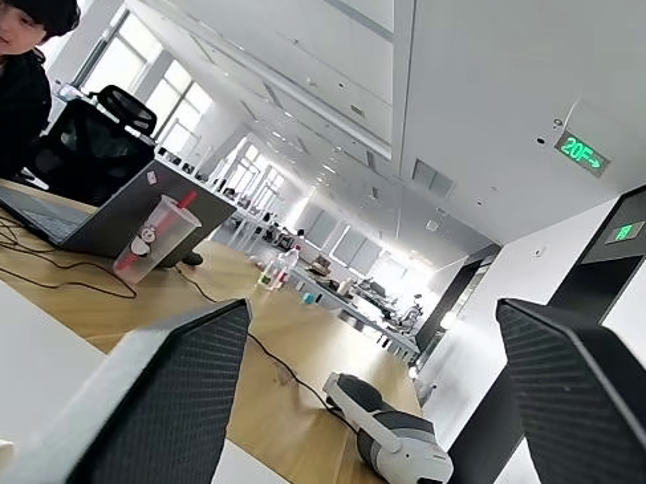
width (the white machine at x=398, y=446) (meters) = 0.096
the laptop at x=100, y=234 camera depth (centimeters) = 75.0
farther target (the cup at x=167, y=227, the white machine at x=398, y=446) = cup
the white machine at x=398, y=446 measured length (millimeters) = 212
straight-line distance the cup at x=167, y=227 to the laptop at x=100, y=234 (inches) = 4.5
